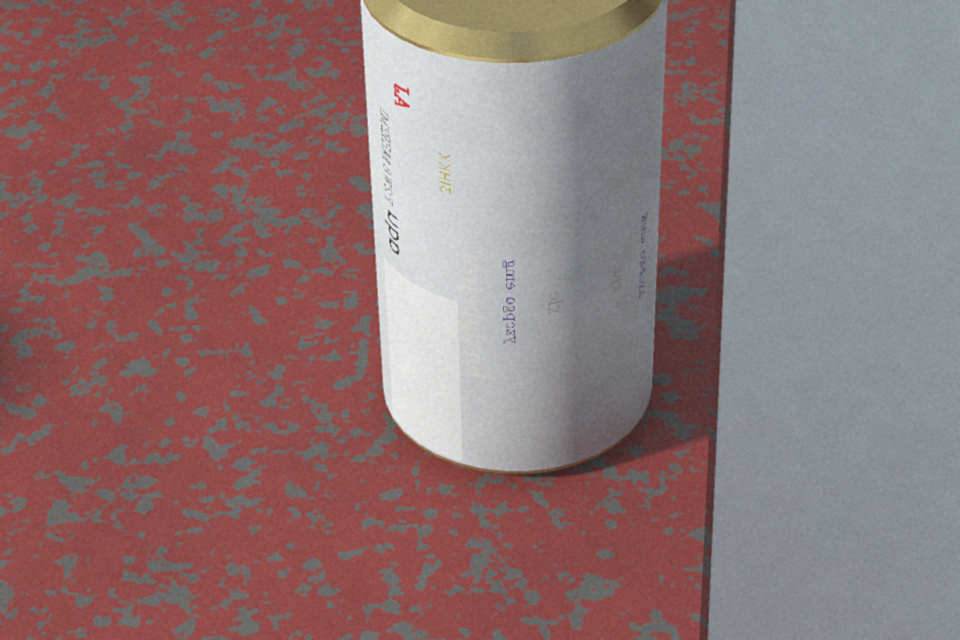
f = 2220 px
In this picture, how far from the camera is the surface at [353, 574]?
50.3 centimetres
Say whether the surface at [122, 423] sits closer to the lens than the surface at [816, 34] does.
Yes
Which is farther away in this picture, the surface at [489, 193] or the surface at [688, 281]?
The surface at [688, 281]
